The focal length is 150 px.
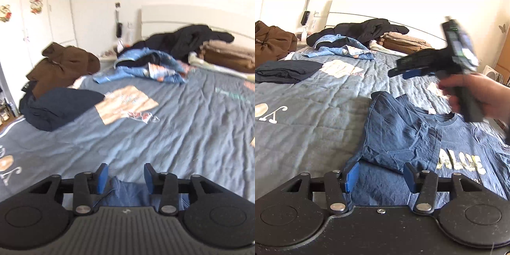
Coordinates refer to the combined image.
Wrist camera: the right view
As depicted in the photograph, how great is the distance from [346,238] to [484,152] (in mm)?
482

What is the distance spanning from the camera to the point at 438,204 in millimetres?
209

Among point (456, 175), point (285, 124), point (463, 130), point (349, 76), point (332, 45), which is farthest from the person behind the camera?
point (332, 45)

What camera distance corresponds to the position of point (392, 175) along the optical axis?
0.25 m

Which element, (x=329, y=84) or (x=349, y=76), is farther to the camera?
(x=349, y=76)

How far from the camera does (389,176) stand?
9.56 inches

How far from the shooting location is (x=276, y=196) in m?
0.06

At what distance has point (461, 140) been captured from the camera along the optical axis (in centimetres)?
39.3

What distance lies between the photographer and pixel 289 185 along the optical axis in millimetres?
74

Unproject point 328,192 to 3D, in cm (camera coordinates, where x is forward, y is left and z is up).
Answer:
(7.2, 3.0, -3.6)

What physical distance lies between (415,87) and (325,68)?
0.41m

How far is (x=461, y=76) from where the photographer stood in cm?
19.7

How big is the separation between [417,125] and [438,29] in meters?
1.56

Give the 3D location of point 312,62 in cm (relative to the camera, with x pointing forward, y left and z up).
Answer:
(55.0, 31.1, 29.0)

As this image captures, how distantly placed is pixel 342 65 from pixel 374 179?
0.59m

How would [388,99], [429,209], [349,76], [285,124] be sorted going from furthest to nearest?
[349,76] > [388,99] > [285,124] > [429,209]

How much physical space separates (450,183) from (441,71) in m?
0.20

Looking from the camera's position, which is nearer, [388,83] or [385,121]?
[385,121]

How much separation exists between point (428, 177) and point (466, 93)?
0.562 feet

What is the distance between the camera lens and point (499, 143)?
439 millimetres

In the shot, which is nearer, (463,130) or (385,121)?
(385,121)

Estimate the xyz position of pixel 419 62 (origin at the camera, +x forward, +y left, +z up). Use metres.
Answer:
(0.235, -0.065, 0.114)

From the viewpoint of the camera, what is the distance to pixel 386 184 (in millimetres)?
228
